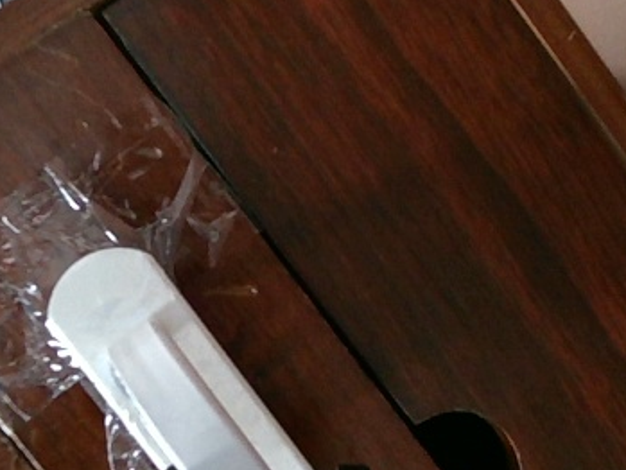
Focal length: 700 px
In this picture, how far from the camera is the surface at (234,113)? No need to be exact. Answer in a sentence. Relative to the camera, the surface at (234,113) sits at a depth of 20 centimetres.
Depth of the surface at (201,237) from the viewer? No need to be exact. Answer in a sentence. Looking through the camera, the surface at (201,237) is about 19 centimetres away.
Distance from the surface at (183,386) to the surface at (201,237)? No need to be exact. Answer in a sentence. distance from the surface at (201,237) to the surface at (183,386) is roughly 5 centimetres
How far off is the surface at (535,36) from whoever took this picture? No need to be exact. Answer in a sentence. The camera sees the surface at (535,36) at a depth of 22 centimetres.
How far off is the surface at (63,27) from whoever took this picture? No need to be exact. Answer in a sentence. The camera is separated from the surface at (63,27) by 19 centimetres.
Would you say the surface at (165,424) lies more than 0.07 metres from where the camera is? yes
